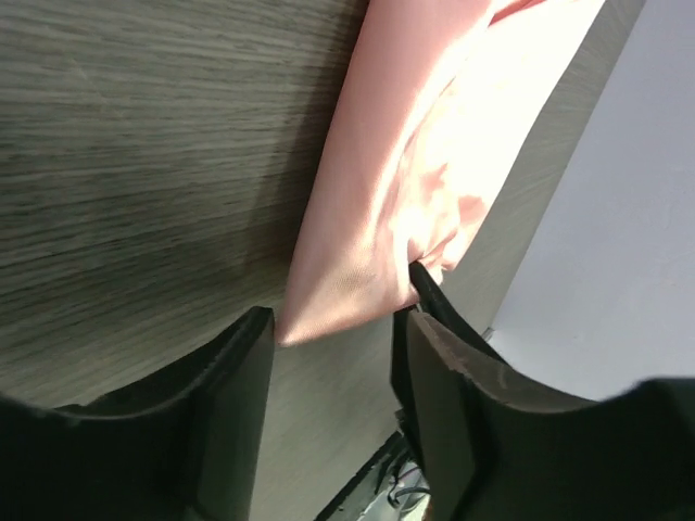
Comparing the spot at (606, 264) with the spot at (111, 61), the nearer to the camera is the spot at (111, 61).
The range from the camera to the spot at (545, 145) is 46cm.
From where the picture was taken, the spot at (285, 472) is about 27cm away.
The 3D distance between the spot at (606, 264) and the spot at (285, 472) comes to 62cm.
